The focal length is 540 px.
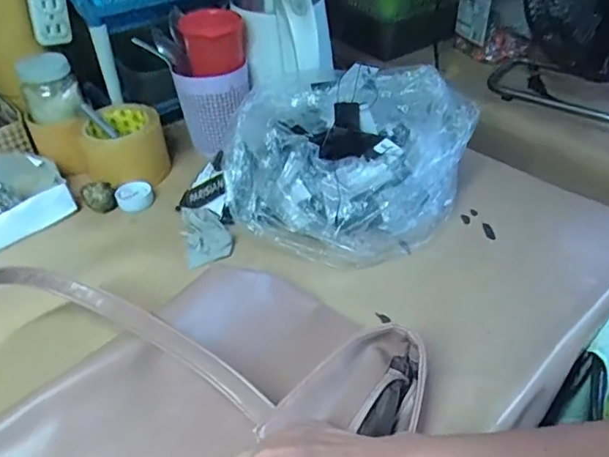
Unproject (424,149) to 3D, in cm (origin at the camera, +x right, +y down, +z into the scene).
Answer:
(13.1, -8.7, 58.6)

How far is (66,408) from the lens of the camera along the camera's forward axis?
0.41m

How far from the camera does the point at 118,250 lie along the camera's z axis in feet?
2.02

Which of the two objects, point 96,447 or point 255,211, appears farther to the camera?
point 255,211

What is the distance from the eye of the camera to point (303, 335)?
50.1 centimetres

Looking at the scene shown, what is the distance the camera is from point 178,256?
1.943 feet

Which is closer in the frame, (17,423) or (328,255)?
(17,423)

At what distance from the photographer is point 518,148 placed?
82.2 centimetres

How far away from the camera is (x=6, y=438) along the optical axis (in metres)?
0.39

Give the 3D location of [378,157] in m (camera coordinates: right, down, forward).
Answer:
(0.086, -0.082, 0.619)

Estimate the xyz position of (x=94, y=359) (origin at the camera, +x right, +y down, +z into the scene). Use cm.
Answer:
(-16.4, 10.2, 43.2)

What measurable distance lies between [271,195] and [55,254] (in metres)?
0.25

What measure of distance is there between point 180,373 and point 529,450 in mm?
256

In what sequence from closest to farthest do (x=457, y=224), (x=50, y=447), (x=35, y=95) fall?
(x=50, y=447) < (x=457, y=224) < (x=35, y=95)

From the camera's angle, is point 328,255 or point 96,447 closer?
point 96,447

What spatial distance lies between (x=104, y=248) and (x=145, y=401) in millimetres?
253

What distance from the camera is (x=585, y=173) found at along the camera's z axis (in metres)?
0.78

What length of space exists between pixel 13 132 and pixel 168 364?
1.507 feet

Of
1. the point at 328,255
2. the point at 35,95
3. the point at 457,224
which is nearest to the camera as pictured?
the point at 328,255

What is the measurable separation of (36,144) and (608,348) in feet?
2.37

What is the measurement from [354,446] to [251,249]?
29.5 cm

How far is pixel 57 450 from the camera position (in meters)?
0.39

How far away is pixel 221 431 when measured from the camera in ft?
1.36
